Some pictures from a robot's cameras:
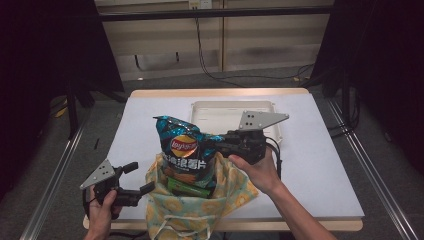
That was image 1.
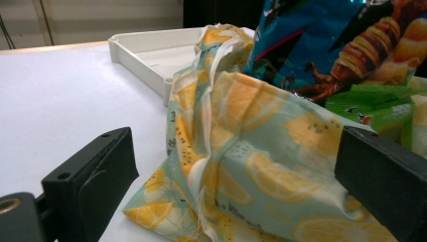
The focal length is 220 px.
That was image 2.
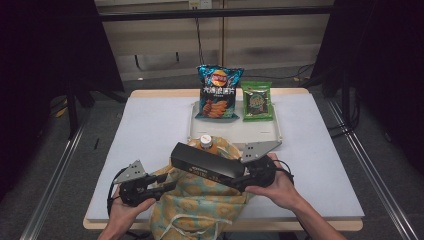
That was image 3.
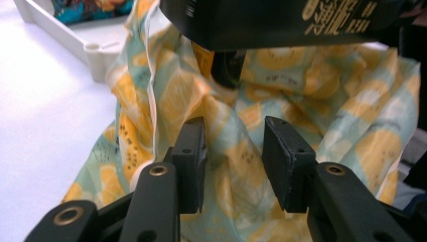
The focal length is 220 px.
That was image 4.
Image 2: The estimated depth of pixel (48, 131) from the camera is 228 mm.
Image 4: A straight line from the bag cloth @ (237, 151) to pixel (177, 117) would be 35 mm long.
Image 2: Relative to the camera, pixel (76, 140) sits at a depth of 224 mm.
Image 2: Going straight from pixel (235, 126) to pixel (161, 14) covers 1709 mm.
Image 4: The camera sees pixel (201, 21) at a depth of 79 mm.
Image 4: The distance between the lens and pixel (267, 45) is 91 mm.
